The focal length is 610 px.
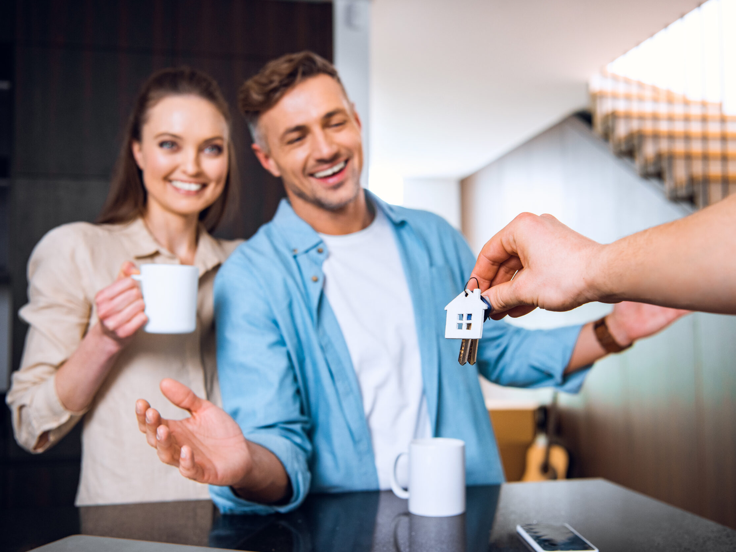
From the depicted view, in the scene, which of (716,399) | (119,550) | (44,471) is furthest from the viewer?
(716,399)

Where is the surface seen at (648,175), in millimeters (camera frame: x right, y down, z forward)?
(1705, -613, 3693)

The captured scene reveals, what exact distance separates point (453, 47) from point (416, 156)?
294 cm

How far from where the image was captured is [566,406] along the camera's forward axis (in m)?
5.00

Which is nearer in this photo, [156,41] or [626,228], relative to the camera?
[156,41]

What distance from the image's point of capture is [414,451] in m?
0.91

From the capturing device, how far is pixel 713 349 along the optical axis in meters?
3.15

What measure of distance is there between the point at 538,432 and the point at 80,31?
4.05 meters

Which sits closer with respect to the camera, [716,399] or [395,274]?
[395,274]

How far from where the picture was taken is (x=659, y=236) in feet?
1.68

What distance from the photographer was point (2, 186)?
96.8 inches

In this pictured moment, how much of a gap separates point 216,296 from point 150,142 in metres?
0.65

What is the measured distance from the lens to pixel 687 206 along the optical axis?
345 cm

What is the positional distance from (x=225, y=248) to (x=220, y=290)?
1.42 feet

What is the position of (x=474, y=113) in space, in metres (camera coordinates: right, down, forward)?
(0.84, -1.27, 4.79)

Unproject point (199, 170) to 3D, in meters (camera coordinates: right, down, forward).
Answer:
(-0.46, -0.29, 1.67)

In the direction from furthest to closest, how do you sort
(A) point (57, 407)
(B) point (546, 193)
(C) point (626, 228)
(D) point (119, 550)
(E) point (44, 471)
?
(B) point (546, 193) > (C) point (626, 228) > (E) point (44, 471) > (A) point (57, 407) > (D) point (119, 550)

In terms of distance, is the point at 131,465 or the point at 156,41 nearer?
the point at 131,465

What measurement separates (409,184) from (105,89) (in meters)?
5.46

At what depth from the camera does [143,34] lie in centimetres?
236

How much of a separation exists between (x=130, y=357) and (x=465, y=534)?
0.92 metres

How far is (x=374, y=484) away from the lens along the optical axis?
1.19 metres

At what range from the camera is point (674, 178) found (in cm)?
343
